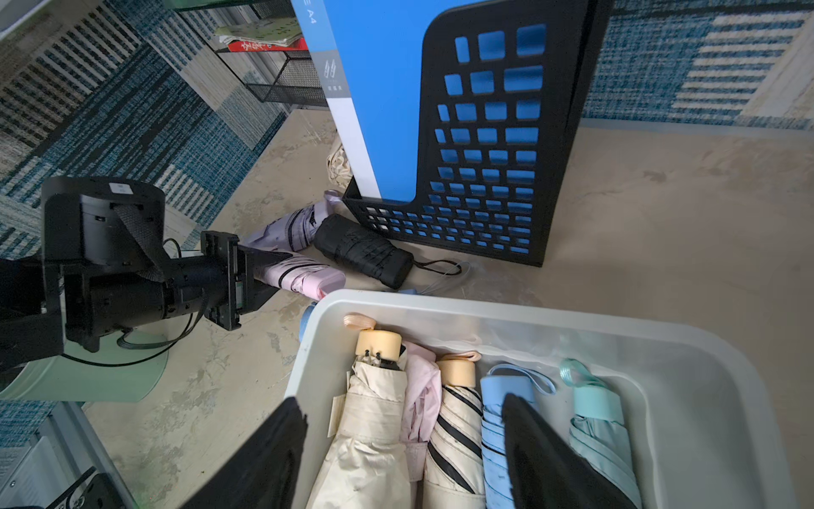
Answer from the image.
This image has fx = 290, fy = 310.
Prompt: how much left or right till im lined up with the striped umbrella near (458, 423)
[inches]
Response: right by 2.0 in

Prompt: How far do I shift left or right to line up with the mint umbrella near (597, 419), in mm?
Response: right by 158 mm

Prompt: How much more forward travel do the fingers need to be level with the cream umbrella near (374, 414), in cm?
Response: approximately 9.5 cm

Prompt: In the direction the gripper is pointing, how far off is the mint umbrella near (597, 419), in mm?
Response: approximately 91 mm

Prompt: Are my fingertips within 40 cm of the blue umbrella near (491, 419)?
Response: yep

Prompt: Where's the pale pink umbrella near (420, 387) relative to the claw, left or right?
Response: right

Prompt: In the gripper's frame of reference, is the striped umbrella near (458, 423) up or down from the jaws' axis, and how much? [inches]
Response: down by 6.5 in

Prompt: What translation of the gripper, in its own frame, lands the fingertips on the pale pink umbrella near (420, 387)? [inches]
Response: right by 0.6 in, down by 5.6 in, forward by 5.1 in

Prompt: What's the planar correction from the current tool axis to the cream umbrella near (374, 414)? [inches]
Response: left by 1.0 in, down by 5.2 in

